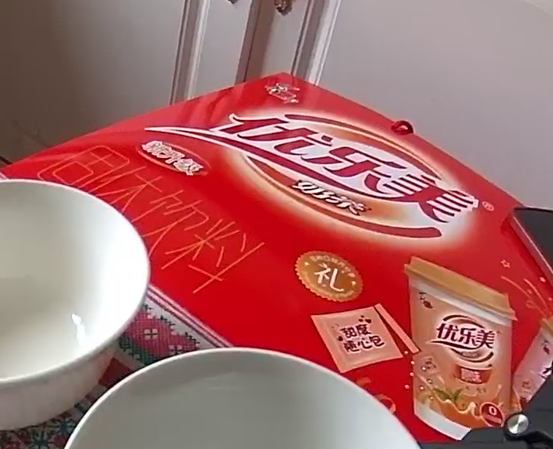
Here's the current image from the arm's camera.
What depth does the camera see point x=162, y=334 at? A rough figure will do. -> 246 mm.
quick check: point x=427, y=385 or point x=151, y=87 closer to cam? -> Point x=427, y=385.
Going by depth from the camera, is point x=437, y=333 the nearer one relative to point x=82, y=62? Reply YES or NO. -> YES.
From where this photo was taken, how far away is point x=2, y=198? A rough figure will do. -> 225 mm.
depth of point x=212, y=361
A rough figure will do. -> 164 mm.
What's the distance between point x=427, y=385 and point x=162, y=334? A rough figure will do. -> 140 mm.
